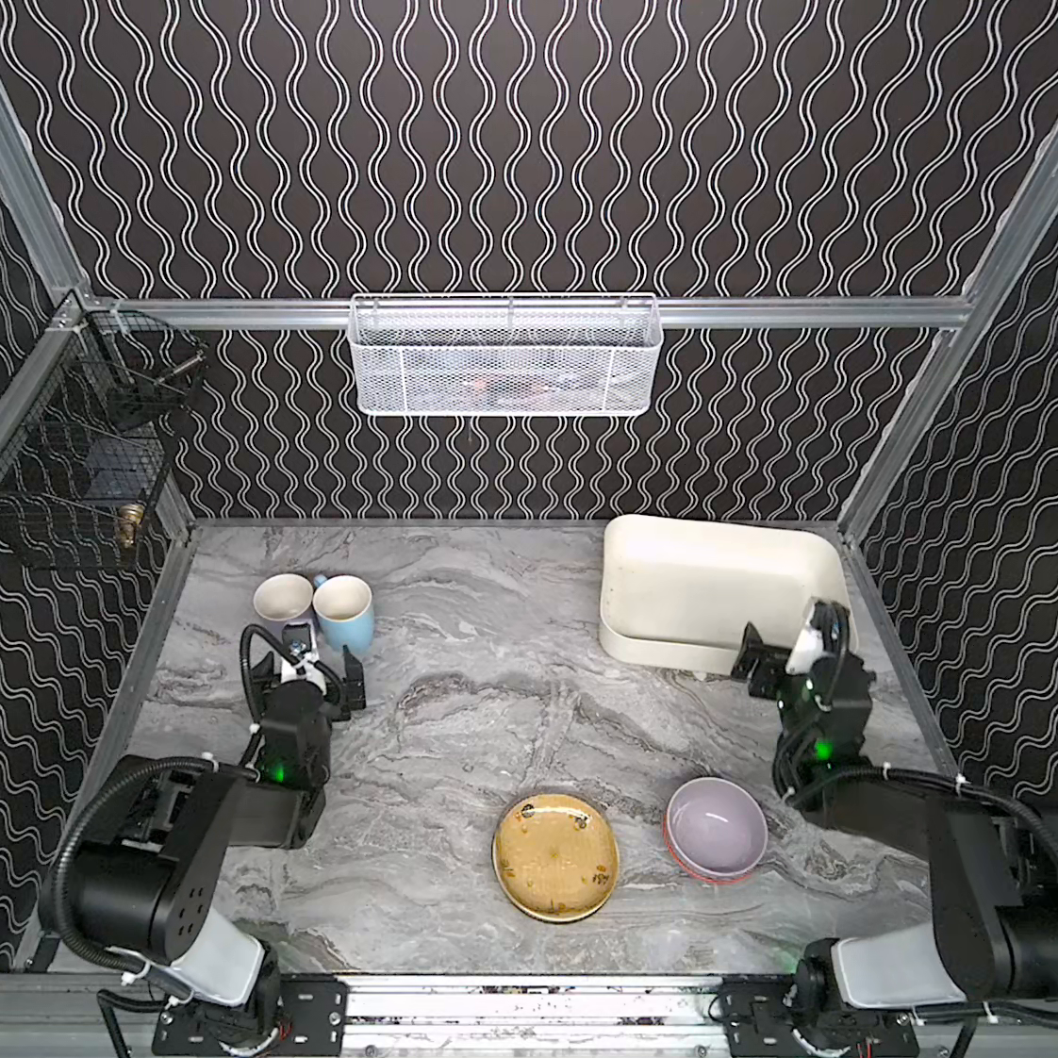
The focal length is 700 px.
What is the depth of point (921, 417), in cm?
105.9
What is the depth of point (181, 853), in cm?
47.0
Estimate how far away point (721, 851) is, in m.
0.81
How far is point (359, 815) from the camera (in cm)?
90.6
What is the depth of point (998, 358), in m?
0.92
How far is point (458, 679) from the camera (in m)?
1.03
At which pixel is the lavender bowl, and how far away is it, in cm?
(716, 827), 85.7 cm
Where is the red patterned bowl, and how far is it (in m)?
(685, 865), 0.803 m
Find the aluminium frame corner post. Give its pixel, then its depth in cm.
(40, 215), 83.6 cm
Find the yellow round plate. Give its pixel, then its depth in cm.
(556, 857), 84.7 cm
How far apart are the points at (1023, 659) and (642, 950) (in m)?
0.58
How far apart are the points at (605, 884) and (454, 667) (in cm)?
37.2
